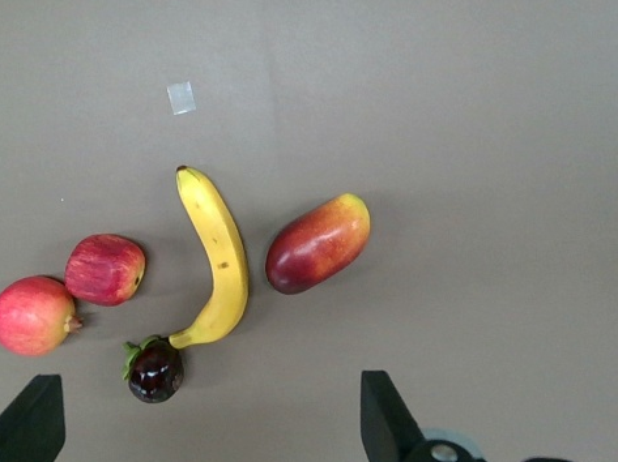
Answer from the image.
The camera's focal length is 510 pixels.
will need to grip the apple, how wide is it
2.8 inches.
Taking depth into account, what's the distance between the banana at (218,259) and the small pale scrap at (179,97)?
6.7 inches.
